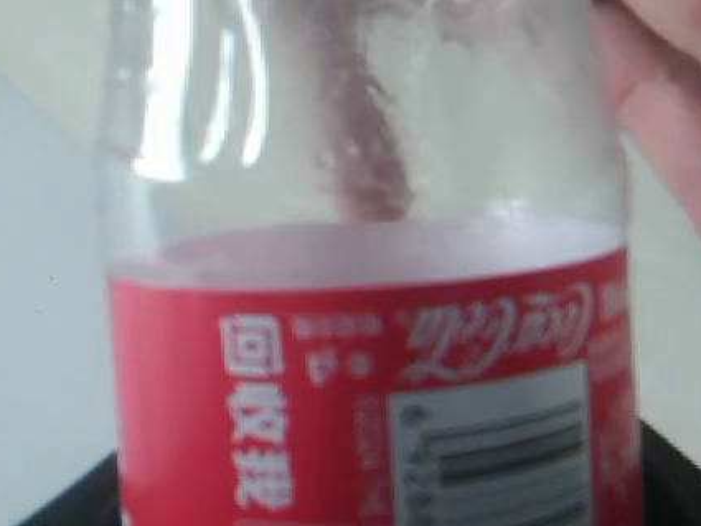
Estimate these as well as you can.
the spot at pixel (94,79) z distance from camera: 0.513 m
spatial distance the spot at pixel (531,324) to the spot at pixel (134,511): 0.043 m
the spot at pixel (83,10) → the spot at pixel (89,408) length: 0.225 m
farther object (the spot at pixel (89,408) | the spot at pixel (531,324)): the spot at pixel (89,408)
farther one between the spot at pixel (134,511) and the spot at pixel (83,10): the spot at pixel (83,10)
measured depth of the spot at pixel (4,18): 0.558 m
